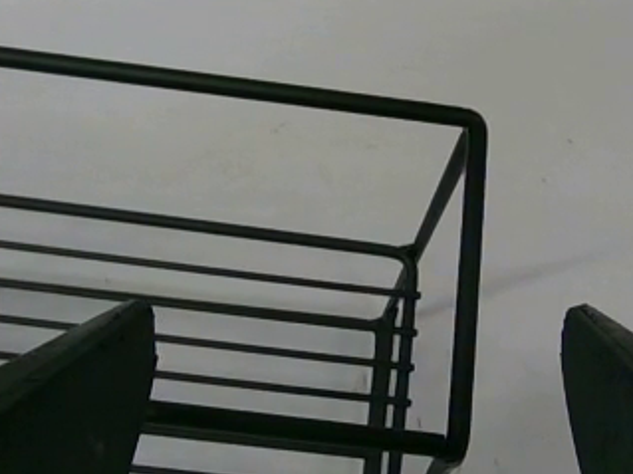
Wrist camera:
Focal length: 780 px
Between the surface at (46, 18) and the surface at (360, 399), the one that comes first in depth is the surface at (360, 399).
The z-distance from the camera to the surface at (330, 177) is 18 inches.
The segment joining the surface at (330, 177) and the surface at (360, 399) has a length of 5 inches.
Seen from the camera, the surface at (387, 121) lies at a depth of 18 inches.
